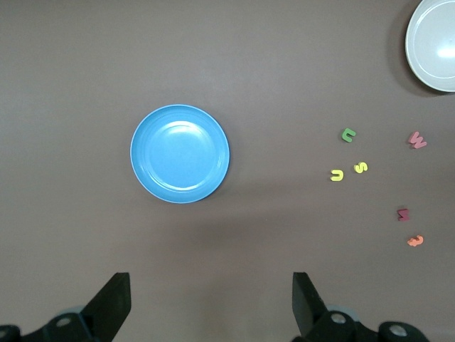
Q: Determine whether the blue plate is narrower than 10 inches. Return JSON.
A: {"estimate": true}
